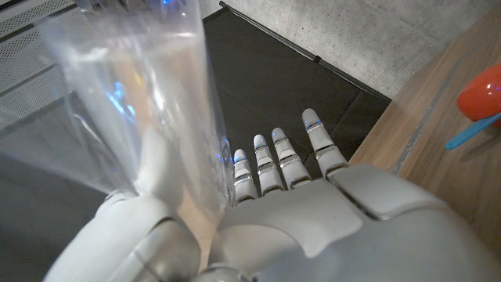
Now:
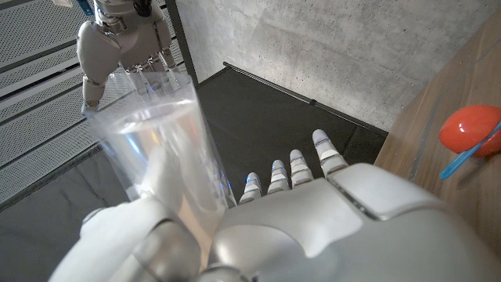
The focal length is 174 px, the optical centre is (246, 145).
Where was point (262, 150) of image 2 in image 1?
[256, 109]
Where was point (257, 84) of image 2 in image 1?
[257, 33]
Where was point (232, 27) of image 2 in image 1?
out of view
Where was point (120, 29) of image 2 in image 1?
out of view
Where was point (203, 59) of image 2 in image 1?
out of view
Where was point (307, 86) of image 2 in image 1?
[313, 40]
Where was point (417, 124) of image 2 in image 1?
[427, 90]
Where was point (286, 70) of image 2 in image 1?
[291, 18]
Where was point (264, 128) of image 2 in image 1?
[261, 85]
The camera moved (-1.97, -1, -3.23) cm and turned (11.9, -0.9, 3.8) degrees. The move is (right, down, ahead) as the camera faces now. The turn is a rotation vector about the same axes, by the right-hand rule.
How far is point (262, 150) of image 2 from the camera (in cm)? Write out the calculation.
Match in image 1: (256, 109)
Lens distortion: small
Without the rotation = (256, 109) rotated by (-11.9, 0.9, -3.8) degrees = (257, 145)
Shift in x = 257 − 262 = -5 px, too small to triangulate
Depth by eye ≈ 70.0 cm
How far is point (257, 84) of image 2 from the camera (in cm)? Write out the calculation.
Match in image 1: (257, 33)
Lens distortion: small, but non-square pixels can throw off triangulation
Depth by eye ≈ 97.6 cm
